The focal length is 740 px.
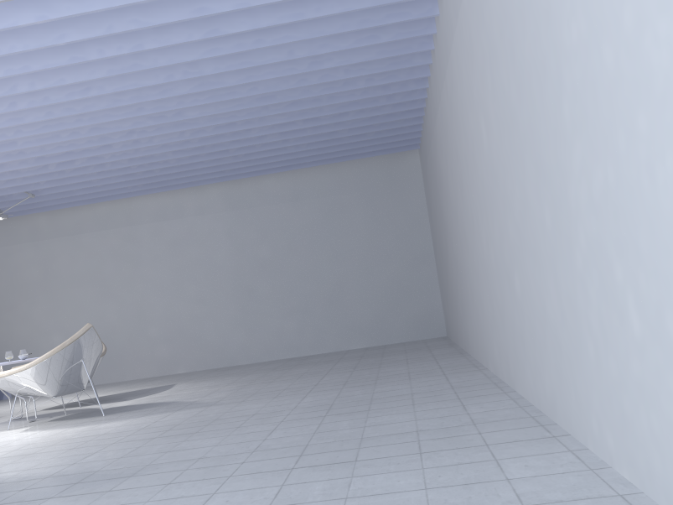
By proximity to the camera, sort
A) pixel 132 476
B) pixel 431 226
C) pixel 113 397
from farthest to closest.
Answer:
1. pixel 431 226
2. pixel 113 397
3. pixel 132 476

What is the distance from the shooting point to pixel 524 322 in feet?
11.4

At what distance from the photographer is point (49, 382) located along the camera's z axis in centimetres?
576

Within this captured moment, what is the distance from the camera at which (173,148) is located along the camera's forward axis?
7743 millimetres

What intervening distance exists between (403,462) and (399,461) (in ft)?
0.09

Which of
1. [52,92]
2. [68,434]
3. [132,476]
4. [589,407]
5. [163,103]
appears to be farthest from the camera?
[163,103]

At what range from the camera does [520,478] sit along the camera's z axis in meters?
2.27

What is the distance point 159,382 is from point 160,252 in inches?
86.2

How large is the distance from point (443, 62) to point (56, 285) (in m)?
7.18

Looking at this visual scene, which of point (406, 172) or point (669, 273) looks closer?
point (669, 273)

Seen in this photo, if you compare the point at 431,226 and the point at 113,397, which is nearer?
the point at 113,397

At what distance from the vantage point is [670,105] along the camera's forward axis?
56.6 inches

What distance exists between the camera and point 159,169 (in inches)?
348

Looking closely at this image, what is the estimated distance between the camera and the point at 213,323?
10180 millimetres

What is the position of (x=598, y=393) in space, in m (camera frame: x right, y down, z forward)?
(0.80, 0.43, 2.28)

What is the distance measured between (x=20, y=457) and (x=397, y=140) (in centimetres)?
597

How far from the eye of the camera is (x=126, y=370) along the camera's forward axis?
10244mm

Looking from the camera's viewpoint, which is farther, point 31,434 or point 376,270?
point 376,270

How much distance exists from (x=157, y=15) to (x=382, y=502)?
11.3 feet

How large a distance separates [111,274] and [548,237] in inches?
339

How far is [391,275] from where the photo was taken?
10.0 metres

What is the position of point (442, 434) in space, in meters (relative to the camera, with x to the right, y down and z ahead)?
(0.45, 0.77, 3.15)

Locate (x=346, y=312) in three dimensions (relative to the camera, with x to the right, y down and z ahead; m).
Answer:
(0.14, 0.81, 10.04)
